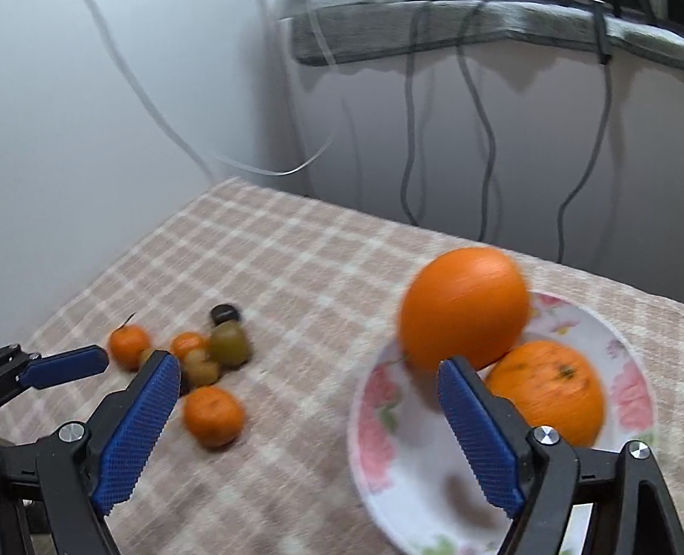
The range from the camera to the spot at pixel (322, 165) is 24.1 inches.
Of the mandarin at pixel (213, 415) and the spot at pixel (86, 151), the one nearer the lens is the mandarin at pixel (213, 415).
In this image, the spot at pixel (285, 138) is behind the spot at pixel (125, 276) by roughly 8.8 inches.
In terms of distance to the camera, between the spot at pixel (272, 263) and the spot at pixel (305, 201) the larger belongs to the spot at pixel (305, 201).
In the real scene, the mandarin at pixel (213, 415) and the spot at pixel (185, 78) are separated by 16.0 inches, point to point.
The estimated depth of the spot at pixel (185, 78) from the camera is 15.3 inches.
